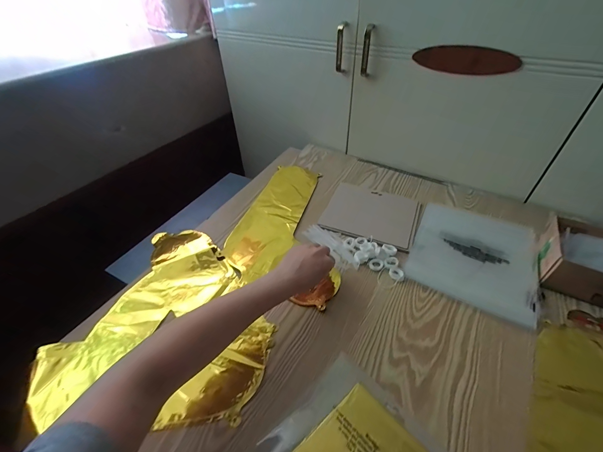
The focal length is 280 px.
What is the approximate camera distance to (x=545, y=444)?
340mm

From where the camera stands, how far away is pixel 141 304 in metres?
0.49

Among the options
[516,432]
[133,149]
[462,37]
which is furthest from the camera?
[133,149]

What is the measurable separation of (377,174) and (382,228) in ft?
0.72

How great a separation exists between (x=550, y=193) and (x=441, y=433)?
1.939 ft

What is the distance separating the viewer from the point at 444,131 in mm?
655

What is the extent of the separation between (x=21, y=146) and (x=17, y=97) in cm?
13.3

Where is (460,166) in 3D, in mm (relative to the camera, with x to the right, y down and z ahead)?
(396, -147, 692)

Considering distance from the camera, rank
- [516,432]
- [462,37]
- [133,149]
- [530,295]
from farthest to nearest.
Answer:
1. [133,149]
2. [462,37]
3. [530,295]
4. [516,432]

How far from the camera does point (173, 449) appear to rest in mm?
342

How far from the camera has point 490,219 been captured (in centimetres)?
61.9

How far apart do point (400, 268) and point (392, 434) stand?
264 mm

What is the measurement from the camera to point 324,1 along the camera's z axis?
5.453ft

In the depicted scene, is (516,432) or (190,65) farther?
(190,65)

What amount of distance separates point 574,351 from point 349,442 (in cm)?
36.6

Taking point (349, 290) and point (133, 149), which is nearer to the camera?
point (349, 290)

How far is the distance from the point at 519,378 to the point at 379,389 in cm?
19.7

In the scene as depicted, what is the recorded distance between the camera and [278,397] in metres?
0.38

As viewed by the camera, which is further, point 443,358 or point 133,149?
point 133,149

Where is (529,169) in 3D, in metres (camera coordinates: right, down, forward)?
(0.520, -0.128, 0.636)

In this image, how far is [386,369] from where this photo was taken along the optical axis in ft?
1.32

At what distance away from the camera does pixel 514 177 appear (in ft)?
2.16

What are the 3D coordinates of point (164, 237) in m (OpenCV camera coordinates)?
(-0.310, 0.026, 0.631)
